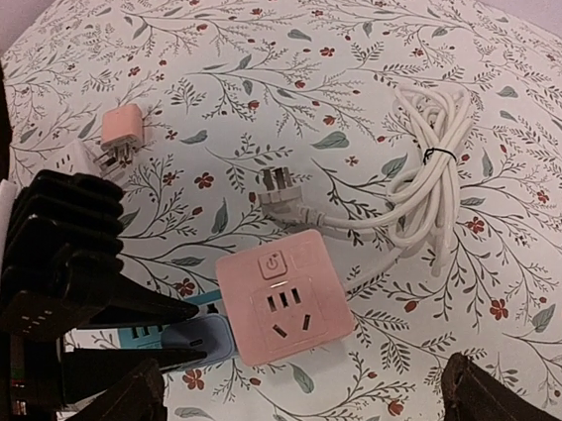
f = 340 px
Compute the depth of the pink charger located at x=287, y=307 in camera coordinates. The pink charger located at x=287, y=307 sits about 16.1 centimetres away.
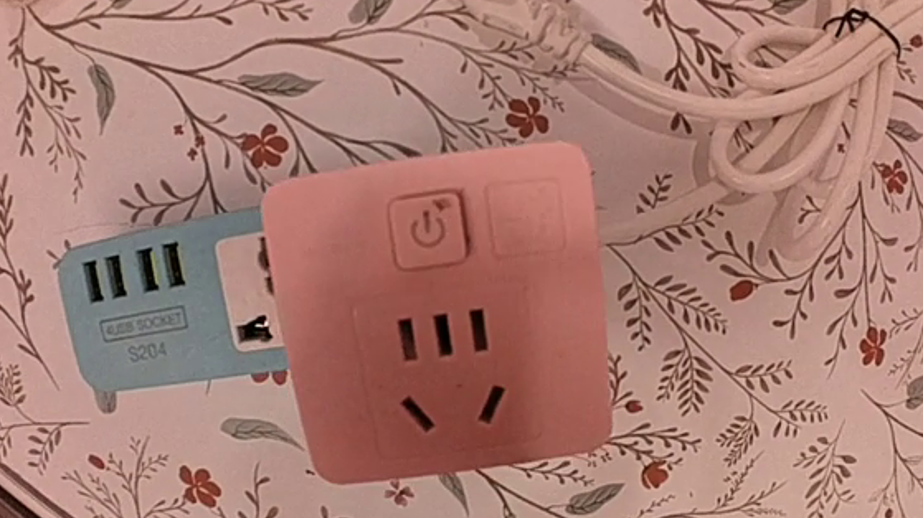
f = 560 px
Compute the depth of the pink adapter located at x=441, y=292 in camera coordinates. The pink adapter located at x=441, y=292 sits about 9.7 centimetres away.
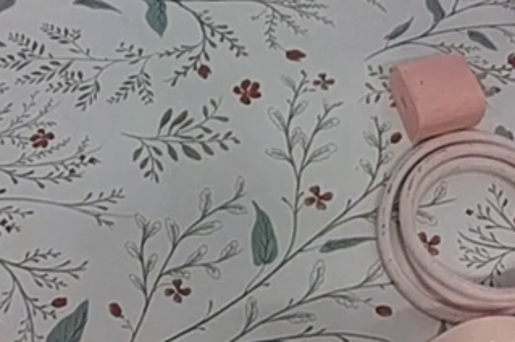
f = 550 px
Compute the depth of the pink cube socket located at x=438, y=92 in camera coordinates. The pink cube socket located at x=438, y=92 sits about 28.6 centimetres away.
